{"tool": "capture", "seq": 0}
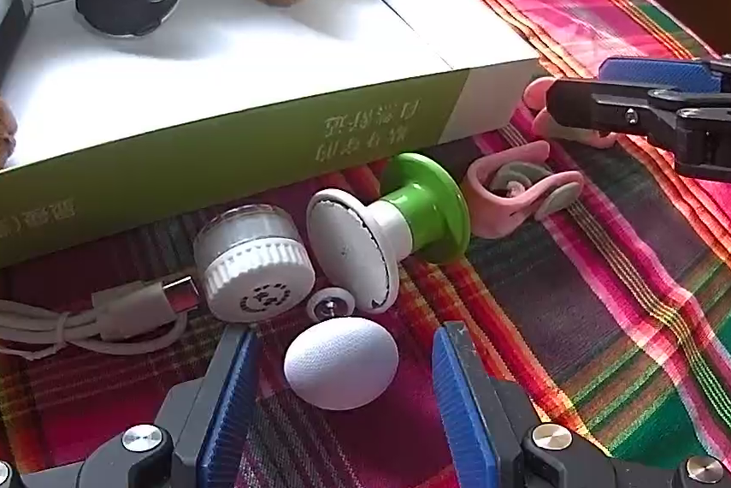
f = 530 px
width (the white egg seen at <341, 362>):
1.0 inches
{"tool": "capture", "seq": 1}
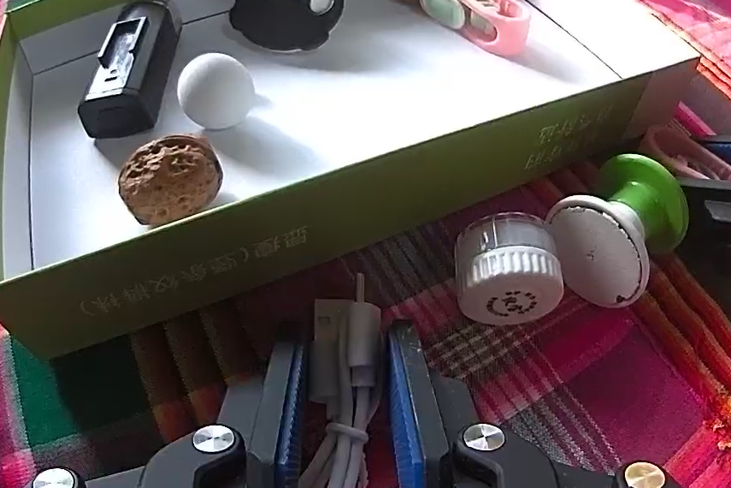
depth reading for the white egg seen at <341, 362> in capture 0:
4.3 inches
